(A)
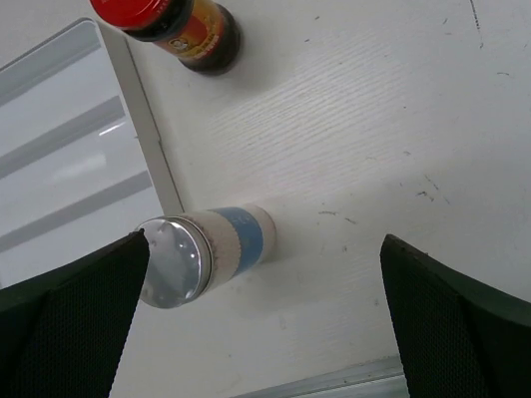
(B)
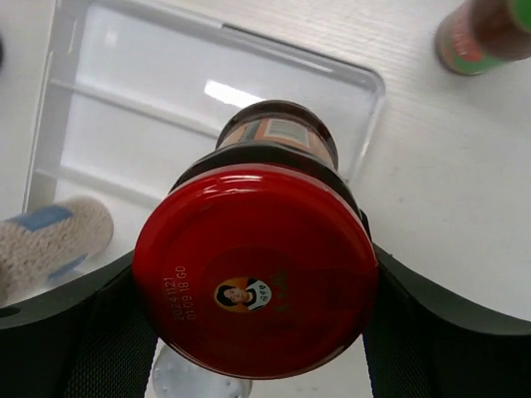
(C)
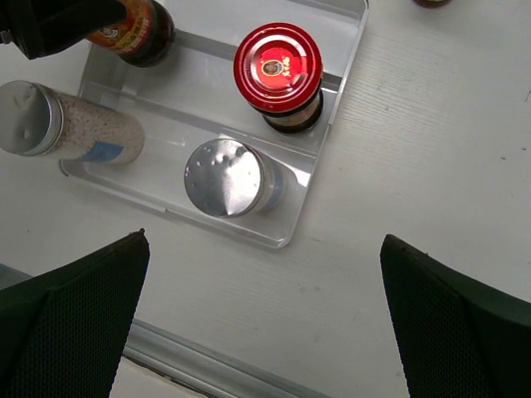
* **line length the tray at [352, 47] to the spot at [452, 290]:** 14.6 inches
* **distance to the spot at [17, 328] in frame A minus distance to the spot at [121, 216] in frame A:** -13.6 inches
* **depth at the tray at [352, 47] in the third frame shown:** 16.1 inches
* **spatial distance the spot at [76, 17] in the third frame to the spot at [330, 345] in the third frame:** 15.0 inches
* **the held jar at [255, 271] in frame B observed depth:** 4.0 inches
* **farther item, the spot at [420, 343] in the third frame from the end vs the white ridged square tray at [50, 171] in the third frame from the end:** the white ridged square tray at [50, 171] in the third frame from the end
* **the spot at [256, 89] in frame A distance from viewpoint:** 14.9 inches
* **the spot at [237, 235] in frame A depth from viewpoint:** 11.3 inches
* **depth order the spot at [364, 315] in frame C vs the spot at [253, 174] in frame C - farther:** the spot at [364, 315] in frame C
